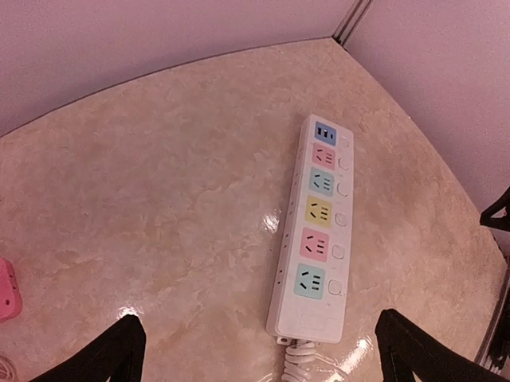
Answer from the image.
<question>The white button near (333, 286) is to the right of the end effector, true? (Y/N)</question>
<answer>Y</answer>
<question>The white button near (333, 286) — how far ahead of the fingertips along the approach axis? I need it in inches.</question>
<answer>5.8 in</answer>
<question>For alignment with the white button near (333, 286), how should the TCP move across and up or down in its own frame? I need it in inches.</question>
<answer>right 3.3 in and down 5.1 in</answer>
